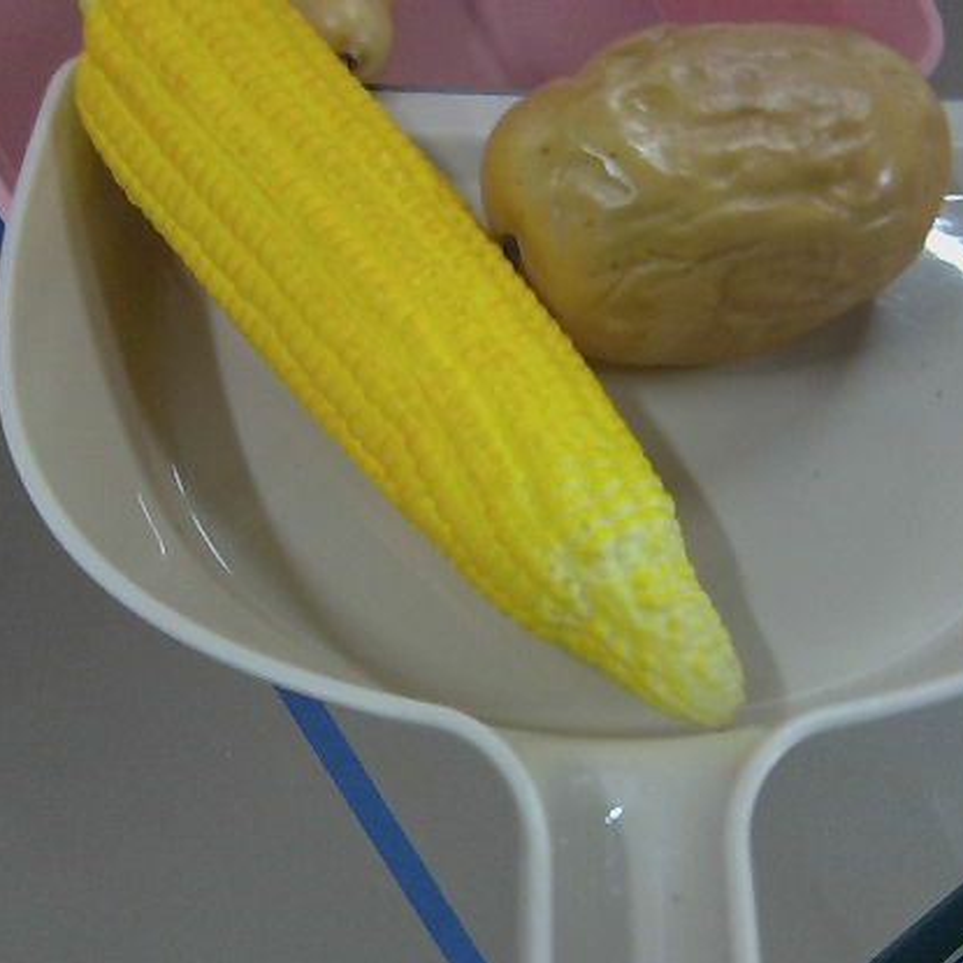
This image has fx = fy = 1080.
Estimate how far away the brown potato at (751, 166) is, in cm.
19.5
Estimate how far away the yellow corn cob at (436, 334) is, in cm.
17.9
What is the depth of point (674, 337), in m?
0.196
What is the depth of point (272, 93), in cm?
18.5
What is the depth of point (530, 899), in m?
0.126
